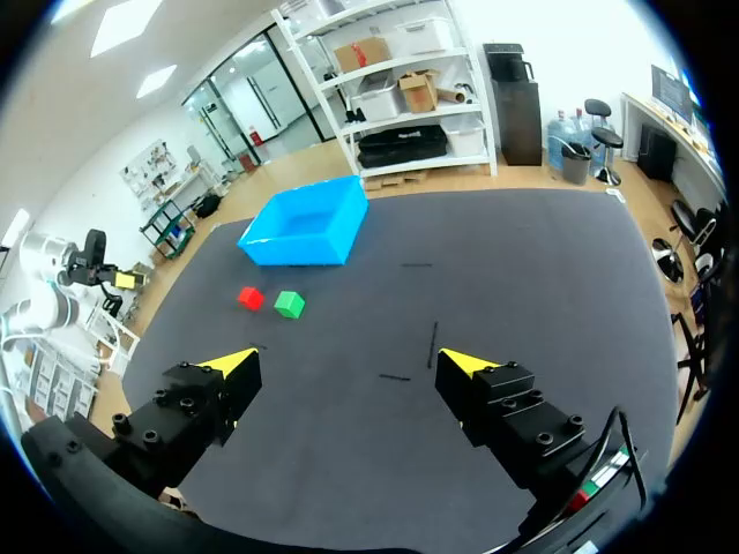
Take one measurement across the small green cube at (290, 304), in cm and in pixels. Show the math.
Actual size ≈ 4.3 cm
Endpoints: (277, 298), (302, 310)
Apparent size = √((302 − 277)² + (310 − 298)²) = 28 px
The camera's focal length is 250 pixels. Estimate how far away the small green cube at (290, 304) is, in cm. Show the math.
Depth = focal length × actual size / apparent size = 250 × 4.3 / 28 = 38.4 cm
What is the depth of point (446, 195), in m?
0.426
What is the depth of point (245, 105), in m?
3.281
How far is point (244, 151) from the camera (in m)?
3.835
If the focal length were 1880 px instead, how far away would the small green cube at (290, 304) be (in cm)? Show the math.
Depth = focal length × actual size / apparent size = 1880 × 4.3 / 28 = 288.7 cm
